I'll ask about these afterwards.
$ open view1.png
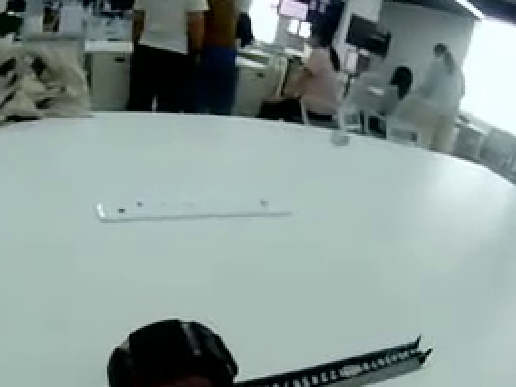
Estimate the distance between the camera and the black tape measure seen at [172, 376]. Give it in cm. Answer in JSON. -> {"estimate_cm": 22.9}
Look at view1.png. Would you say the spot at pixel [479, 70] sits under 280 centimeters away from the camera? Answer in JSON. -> {"estimate": false}
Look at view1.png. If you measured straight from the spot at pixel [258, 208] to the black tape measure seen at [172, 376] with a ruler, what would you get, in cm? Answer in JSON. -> {"estimate_cm": 44.7}
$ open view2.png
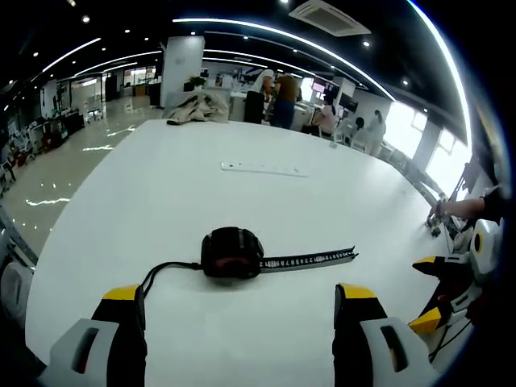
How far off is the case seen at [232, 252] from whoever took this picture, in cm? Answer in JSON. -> {"estimate_cm": 20.5}
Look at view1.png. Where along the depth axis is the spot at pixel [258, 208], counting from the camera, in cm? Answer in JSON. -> {"estimate_cm": 66.5}
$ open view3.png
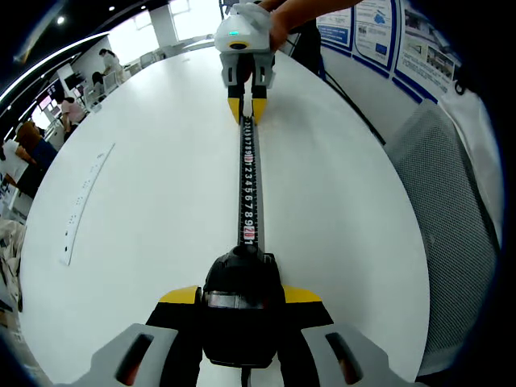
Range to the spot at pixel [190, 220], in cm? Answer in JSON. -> {"estimate_cm": 19.0}
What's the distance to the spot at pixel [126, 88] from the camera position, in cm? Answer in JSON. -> {"estimate_cm": 63.3}
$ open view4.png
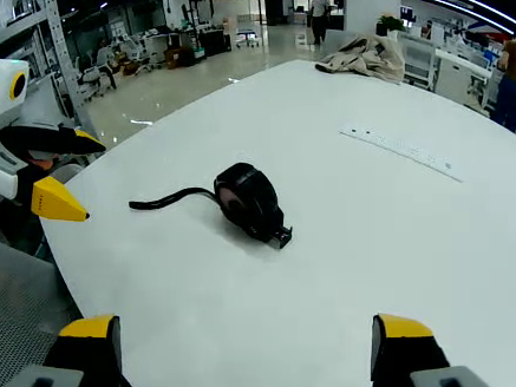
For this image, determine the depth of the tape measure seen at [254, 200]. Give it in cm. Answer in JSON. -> {"estimate_cm": 28.7}
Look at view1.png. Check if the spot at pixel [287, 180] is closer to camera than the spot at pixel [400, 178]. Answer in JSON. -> {"estimate": true}
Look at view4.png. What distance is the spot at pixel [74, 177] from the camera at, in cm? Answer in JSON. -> {"estimate_cm": 48.2}
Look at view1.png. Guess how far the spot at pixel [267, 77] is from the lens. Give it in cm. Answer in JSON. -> {"estimate_cm": 347.1}
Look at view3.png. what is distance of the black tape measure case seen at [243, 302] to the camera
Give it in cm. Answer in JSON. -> {"estimate_cm": 7.2}
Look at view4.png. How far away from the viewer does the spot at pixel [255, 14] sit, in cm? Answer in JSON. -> {"estimate_cm": 498.7}
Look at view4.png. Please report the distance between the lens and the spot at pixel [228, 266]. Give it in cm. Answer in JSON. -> {"estimate_cm": 30.0}
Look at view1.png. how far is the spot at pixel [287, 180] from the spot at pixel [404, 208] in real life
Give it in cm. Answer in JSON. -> {"estimate_cm": 26.4}
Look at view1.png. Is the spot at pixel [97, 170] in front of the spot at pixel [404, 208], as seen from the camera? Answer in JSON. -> {"estimate": true}
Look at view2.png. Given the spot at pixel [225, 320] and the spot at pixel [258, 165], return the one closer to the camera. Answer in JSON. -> {"estimate": "spot at pixel [225, 320]"}
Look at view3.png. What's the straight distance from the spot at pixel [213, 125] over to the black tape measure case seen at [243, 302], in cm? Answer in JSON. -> {"estimate_cm": 28.8}
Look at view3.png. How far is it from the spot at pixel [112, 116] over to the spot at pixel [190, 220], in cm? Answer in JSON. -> {"estimate_cm": 59.0}
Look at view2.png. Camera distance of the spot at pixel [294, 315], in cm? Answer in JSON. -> {"estimate_cm": 22.0}
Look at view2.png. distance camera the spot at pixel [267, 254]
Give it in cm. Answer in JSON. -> {"estimate_cm": 30.2}
